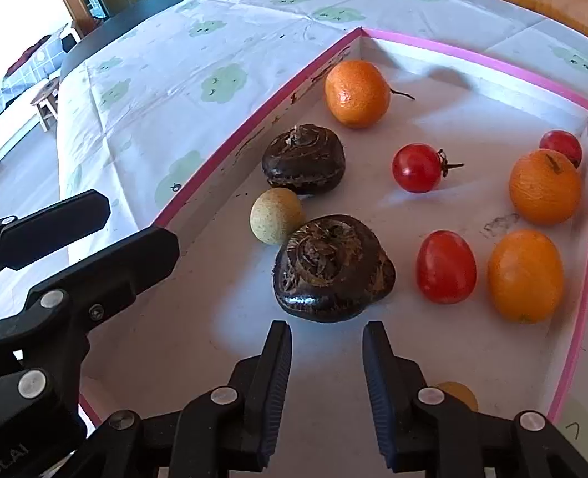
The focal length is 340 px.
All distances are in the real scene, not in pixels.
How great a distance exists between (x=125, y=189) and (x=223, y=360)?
0.153 meters

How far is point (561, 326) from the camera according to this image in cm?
10.8

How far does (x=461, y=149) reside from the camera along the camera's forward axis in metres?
0.179

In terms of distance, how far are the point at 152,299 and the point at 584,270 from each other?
210 mm

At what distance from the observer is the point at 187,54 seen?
34.4cm

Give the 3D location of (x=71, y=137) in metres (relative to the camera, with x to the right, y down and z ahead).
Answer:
(-0.257, -0.114, 0.318)

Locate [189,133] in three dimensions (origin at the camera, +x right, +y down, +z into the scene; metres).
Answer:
(-0.081, -0.081, 0.246)

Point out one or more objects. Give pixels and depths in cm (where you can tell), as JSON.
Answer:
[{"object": "pale round fruit", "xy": [277, 216], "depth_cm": 15.5}, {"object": "small yellow fruit", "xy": [460, 394]}, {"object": "orange", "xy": [525, 275], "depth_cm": 10.9}, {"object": "red tomato", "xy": [446, 266], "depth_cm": 12.4}]

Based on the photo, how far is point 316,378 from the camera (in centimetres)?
13.4

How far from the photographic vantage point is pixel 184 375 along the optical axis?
0.146 metres

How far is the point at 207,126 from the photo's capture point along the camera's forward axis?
0.808 ft

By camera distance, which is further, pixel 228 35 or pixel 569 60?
pixel 228 35

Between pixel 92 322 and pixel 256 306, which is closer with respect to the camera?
pixel 92 322

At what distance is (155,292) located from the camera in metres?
0.172

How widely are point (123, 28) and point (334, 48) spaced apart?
59.5 cm

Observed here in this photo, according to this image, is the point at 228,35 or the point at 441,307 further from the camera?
the point at 228,35

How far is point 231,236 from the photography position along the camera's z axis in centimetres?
18.0

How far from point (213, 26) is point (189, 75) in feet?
0.455
